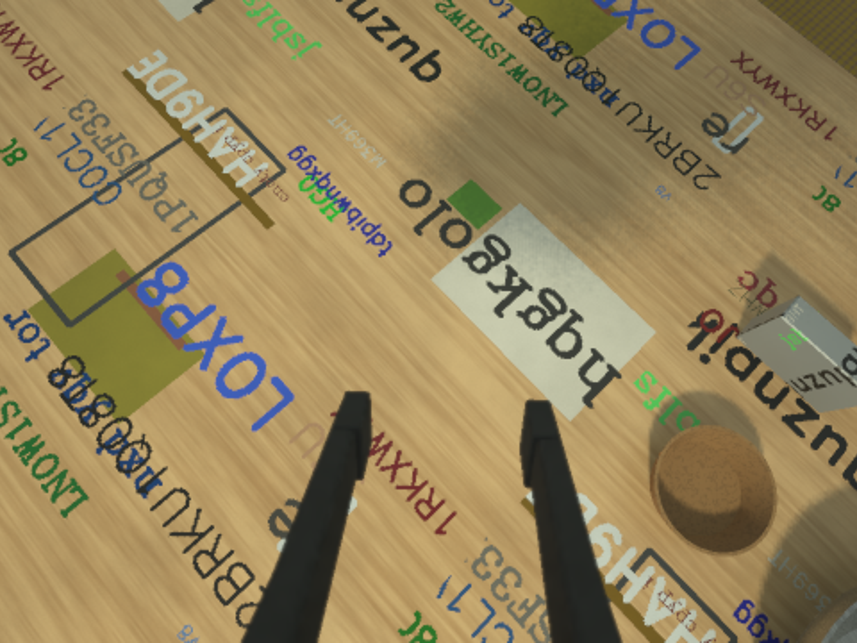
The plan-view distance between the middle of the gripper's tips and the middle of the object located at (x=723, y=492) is 5.7 inches.
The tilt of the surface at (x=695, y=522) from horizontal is 1 deg.
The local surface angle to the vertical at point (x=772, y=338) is 0 deg.
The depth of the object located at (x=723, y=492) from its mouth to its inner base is 0.8 inches.
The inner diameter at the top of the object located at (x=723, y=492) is 2.4 inches.
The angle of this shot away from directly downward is 17 deg.
